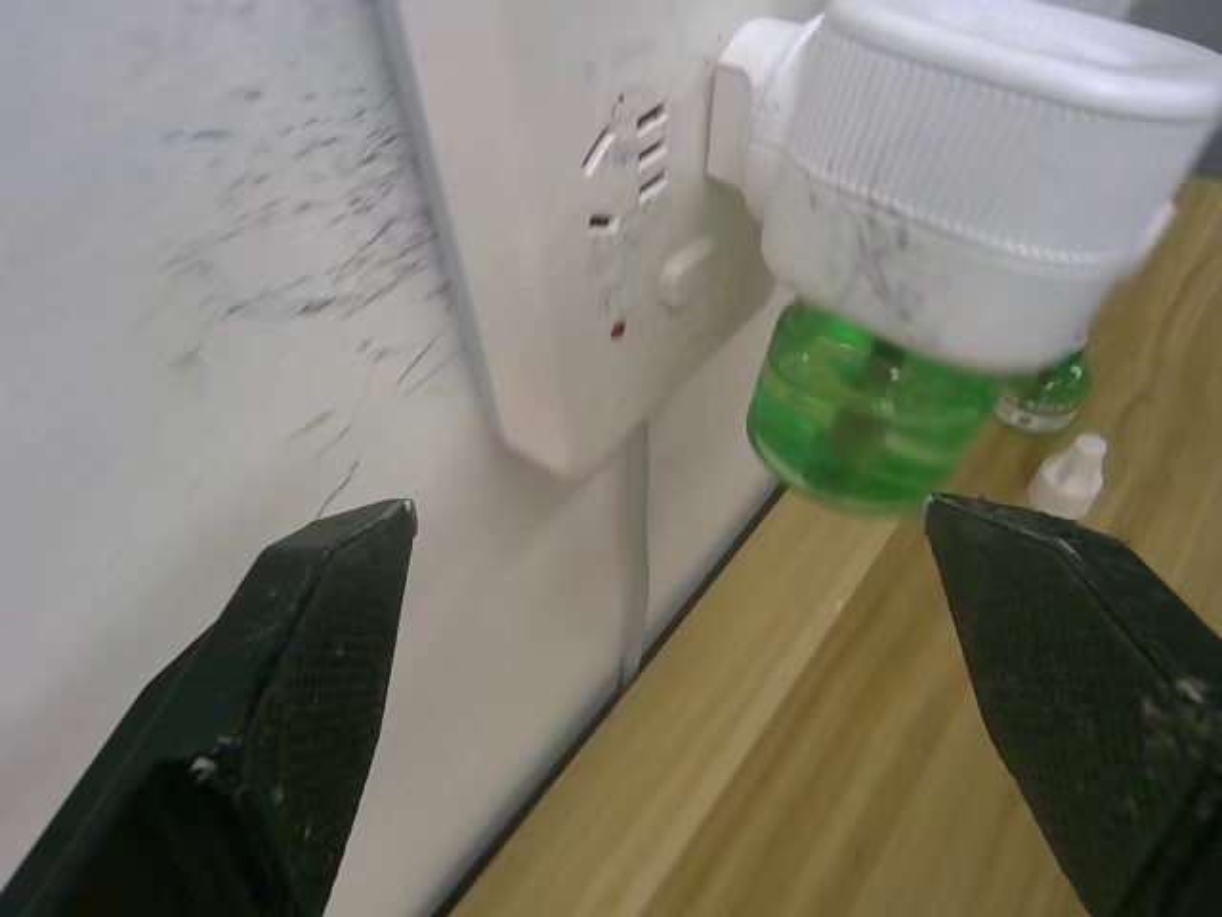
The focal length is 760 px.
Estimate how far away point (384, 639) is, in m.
0.088
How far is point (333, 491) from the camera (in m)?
0.131
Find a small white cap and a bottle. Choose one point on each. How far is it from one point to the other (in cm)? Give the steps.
Small white cap: pixel (1066, 486), depth ≈ 34.3 cm
Bottle: pixel (860, 421), depth ≈ 13.6 cm
Gap in the image plane ≈ 16.6 cm
Depth gap = 34.3 − 13.6 = 20.7 cm
Straight-line distance = √(gap in the image plane² + depth gap²) = √(16.6² + 20.7²) = 26.5 cm
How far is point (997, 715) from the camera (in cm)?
8.3
